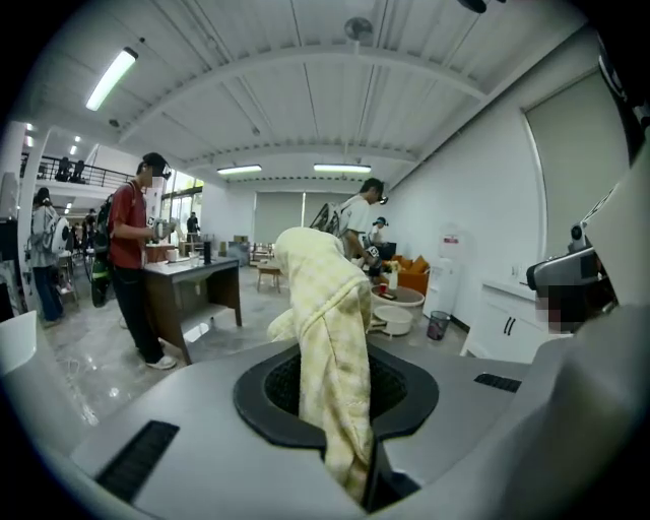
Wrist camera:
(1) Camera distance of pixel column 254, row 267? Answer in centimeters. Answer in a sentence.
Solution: The distance from the camera to pixel column 254, row 267 is 413.0 cm.
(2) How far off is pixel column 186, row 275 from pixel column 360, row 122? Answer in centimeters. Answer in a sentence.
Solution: The 3D distance between pixel column 360, row 122 and pixel column 186, row 275 comes to 283.6 cm.
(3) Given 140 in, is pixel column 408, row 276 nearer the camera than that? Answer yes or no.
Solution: Yes
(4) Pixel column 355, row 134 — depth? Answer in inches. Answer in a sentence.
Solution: The depth of pixel column 355, row 134 is 85.9 in.
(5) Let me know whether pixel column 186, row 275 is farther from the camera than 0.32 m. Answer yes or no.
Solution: Yes
